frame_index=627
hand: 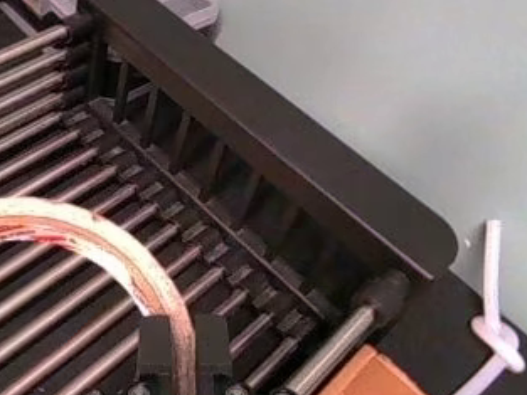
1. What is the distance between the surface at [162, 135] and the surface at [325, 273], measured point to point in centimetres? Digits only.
11.4
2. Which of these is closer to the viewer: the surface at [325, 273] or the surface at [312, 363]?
surface at [312, 363]
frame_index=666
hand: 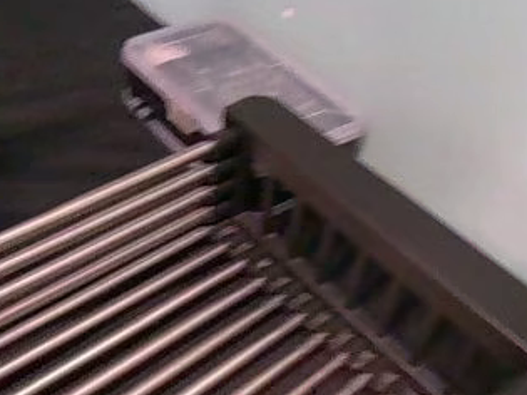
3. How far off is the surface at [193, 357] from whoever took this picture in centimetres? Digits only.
32.4
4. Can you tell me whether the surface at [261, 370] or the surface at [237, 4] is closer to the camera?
surface at [261, 370]
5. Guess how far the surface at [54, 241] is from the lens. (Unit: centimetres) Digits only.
31.2
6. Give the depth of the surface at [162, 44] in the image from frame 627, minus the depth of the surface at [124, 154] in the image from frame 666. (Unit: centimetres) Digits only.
-14.6
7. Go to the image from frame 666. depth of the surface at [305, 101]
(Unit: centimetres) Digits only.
43.4
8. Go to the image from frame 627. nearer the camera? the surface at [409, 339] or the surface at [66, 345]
surface at [66, 345]
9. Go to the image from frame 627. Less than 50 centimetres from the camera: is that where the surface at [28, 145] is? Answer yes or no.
yes
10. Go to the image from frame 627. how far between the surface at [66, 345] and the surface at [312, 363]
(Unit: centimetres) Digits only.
11.0
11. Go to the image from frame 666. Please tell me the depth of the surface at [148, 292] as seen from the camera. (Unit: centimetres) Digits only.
35.4
